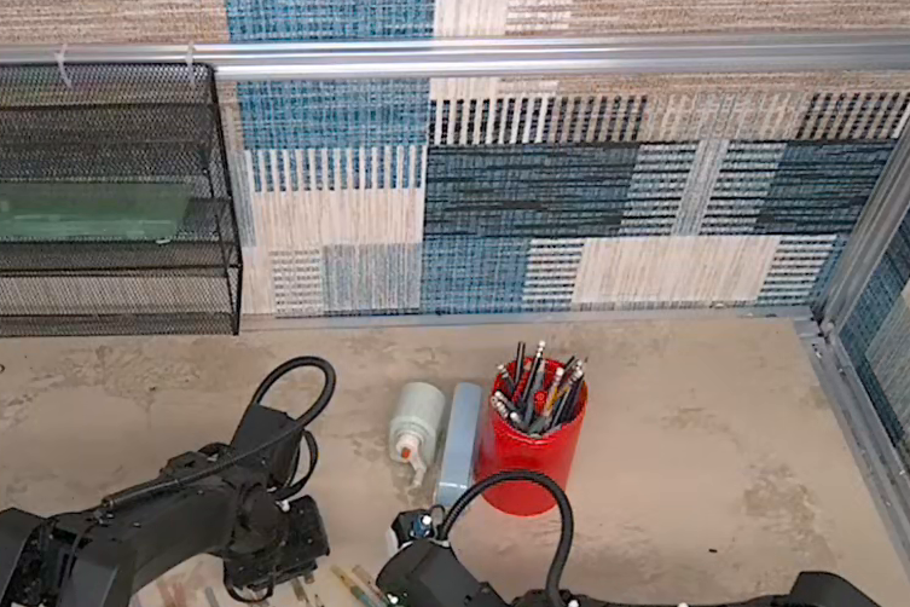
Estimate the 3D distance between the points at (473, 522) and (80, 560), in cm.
55.9
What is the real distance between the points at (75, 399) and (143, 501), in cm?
56.6
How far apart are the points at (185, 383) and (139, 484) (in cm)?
54.8
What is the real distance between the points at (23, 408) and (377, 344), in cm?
45.8
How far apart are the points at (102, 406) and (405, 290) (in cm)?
42.7
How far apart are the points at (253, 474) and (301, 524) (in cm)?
16.6
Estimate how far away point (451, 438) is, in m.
1.038
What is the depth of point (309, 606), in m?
0.970
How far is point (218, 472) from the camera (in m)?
0.708
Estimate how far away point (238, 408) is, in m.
1.144
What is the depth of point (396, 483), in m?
1.066
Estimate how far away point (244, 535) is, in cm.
75.0
